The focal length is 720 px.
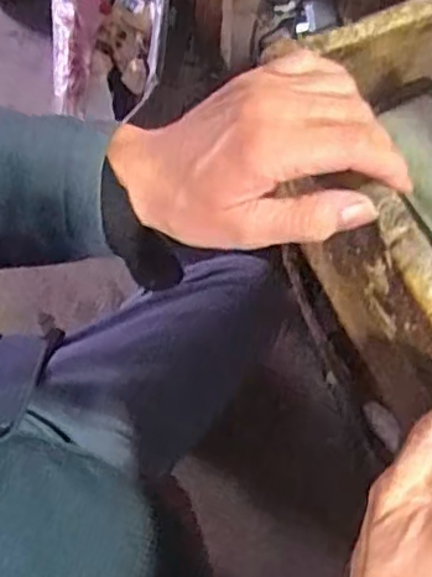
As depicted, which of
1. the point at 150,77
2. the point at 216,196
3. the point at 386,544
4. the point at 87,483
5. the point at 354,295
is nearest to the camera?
the point at 386,544

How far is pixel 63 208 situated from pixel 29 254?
0.05 m

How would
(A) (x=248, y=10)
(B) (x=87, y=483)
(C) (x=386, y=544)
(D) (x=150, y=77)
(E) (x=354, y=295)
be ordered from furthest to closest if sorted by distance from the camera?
(D) (x=150, y=77), (A) (x=248, y=10), (B) (x=87, y=483), (E) (x=354, y=295), (C) (x=386, y=544)

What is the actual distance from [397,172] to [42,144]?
19.0cm

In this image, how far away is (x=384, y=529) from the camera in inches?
12.82

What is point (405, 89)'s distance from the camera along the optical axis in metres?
0.48

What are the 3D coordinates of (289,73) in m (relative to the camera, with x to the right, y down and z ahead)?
(0.038, -0.113, 0.371)

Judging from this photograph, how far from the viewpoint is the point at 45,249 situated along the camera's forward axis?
40.8 cm

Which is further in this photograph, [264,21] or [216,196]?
[264,21]

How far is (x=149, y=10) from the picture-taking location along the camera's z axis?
1.10 metres

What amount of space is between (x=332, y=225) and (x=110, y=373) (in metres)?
0.27

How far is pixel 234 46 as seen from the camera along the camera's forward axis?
3.553ft

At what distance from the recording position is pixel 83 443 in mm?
524

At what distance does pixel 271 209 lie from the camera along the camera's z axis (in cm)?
35.4

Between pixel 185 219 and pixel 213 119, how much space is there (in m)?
0.05

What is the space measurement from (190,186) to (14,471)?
0.21m

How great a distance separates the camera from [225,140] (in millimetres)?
350

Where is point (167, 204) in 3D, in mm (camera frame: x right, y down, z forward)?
(-25, -44, 371)

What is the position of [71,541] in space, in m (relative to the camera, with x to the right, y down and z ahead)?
(-0.091, 0.157, 0.459)

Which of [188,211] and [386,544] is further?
[188,211]

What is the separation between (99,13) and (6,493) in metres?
0.89

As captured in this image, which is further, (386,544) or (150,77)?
(150,77)

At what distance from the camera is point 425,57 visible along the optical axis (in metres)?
0.46
